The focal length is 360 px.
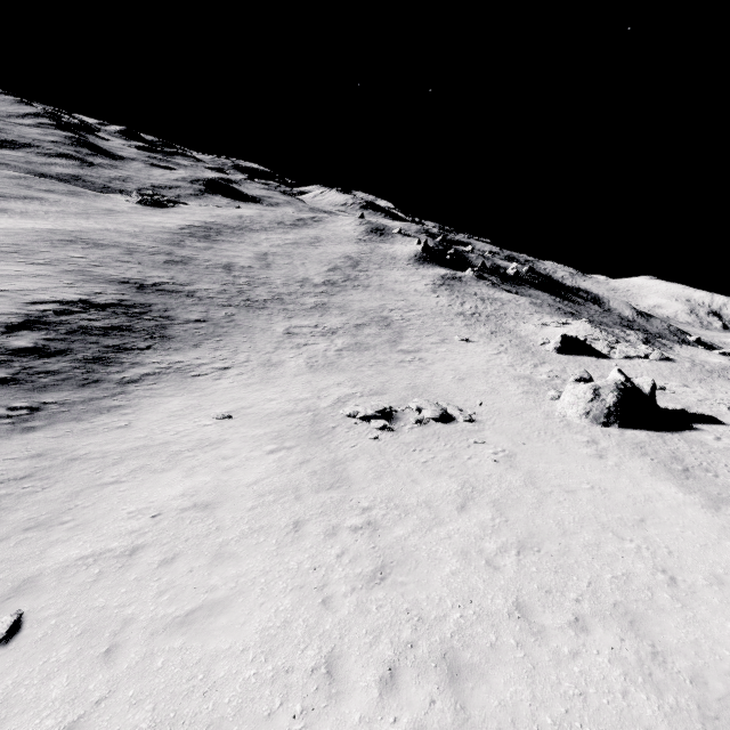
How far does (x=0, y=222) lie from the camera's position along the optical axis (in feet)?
167

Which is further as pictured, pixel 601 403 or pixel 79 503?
pixel 601 403

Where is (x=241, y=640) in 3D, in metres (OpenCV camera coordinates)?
(-2.47, 5.50, 7.29)

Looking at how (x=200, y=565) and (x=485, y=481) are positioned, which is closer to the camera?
(x=200, y=565)

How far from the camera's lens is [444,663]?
22.4 ft

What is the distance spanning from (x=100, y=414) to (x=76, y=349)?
8007 mm

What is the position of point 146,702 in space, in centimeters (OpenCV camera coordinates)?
(-372, 574, 621)

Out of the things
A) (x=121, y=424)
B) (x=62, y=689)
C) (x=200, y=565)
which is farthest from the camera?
(x=121, y=424)

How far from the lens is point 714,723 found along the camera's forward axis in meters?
5.94

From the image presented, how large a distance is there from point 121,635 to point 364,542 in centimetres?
562

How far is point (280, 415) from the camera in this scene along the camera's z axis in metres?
19.0

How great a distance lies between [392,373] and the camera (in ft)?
91.8

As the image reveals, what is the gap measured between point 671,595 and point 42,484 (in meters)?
18.0

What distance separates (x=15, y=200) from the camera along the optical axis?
7269 centimetres

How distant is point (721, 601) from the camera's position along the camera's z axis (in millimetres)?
8234

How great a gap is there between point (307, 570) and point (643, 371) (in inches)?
1515

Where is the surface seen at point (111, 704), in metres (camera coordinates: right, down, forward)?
(-4.29, 5.74, 6.17)

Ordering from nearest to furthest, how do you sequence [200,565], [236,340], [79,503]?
1. [200,565]
2. [79,503]
3. [236,340]

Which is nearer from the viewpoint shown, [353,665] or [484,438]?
[353,665]

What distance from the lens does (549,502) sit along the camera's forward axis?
12.0 meters

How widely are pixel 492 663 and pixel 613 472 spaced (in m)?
10.3

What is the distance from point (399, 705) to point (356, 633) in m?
1.50

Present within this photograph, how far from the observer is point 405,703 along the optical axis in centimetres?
617
